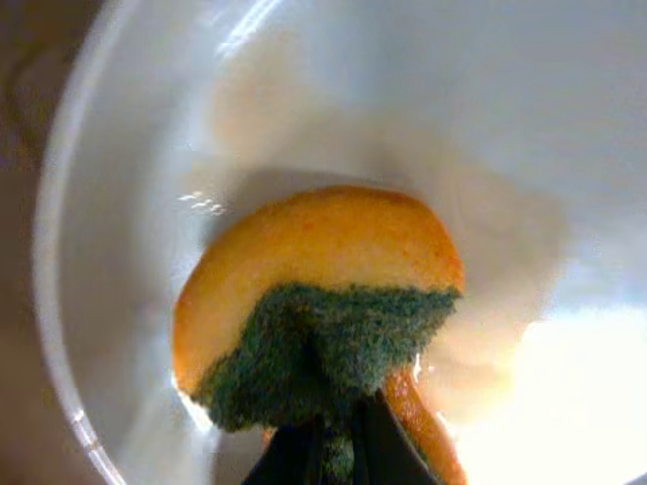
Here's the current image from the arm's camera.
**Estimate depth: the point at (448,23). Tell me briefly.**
Approximately 6.9cm.

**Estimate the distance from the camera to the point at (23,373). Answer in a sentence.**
It's 10.4cm away.

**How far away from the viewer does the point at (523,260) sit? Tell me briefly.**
8.7cm, roughly.

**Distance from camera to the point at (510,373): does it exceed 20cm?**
no

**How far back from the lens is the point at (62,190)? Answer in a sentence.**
Its depth is about 8.1cm.

